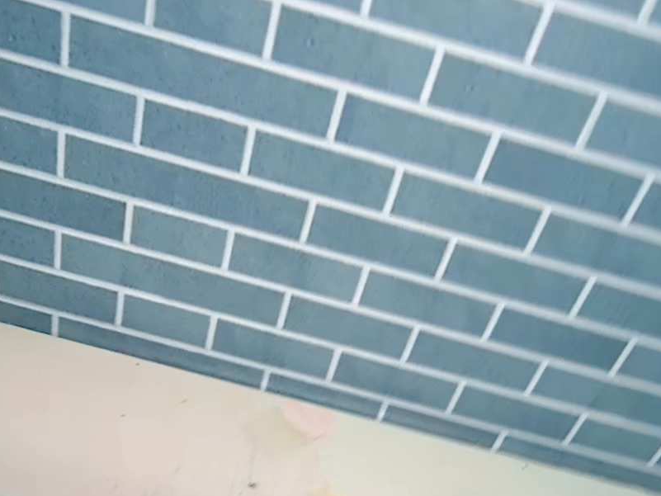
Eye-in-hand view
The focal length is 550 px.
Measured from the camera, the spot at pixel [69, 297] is 51.5 cm away.
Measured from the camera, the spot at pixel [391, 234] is 50.8 cm away.
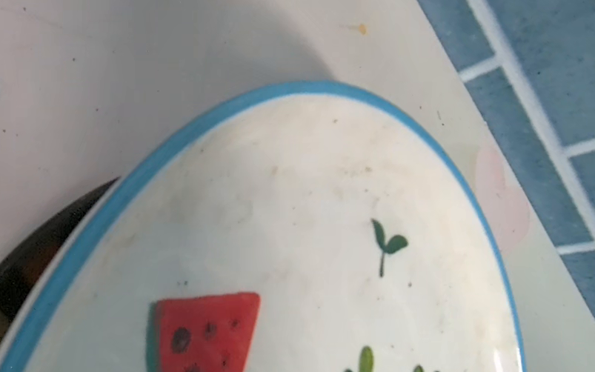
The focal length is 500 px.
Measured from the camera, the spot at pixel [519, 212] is 32.2 cm away.
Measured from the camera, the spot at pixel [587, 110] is 32.9 cm away.
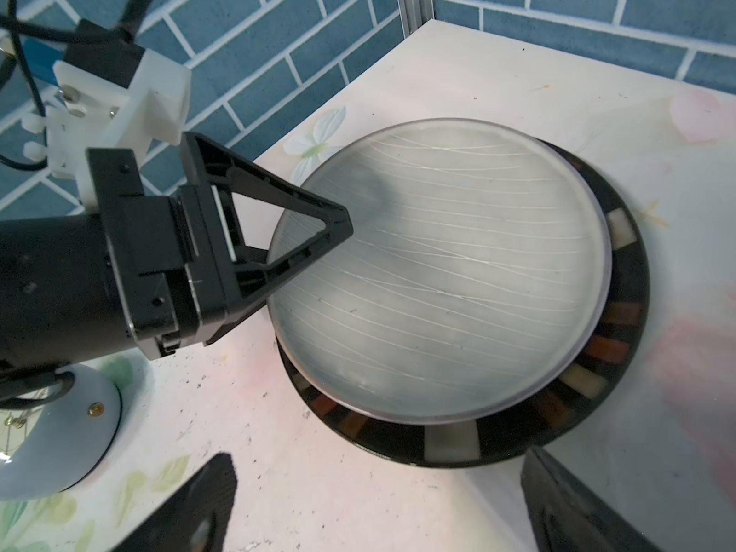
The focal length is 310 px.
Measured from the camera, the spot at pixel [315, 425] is 19.7 cm away.
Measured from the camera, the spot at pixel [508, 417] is 14.6 cm away.
